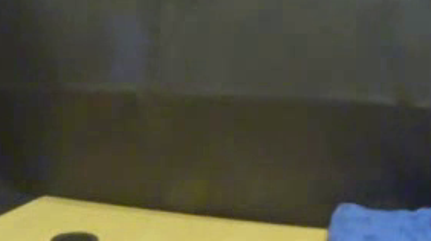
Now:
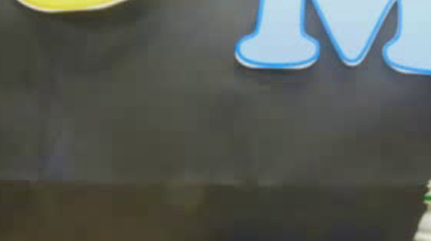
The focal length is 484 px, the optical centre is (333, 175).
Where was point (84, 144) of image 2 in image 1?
[206, 51]
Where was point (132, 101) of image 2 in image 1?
[268, 3]
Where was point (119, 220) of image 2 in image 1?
[245, 141]
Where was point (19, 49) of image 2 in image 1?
out of view
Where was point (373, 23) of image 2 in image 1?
out of view
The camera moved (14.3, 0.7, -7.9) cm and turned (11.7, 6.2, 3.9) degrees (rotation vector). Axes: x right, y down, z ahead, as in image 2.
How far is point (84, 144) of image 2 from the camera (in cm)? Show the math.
In image 1: (206, 51)
Lens distortion: too large to triangulate
Depth by eye ≈ 65.7 cm
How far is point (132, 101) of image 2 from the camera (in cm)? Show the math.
In image 1: (268, 3)
Lens distortion: too large to triangulate
Depth by eye ≈ 66.9 cm
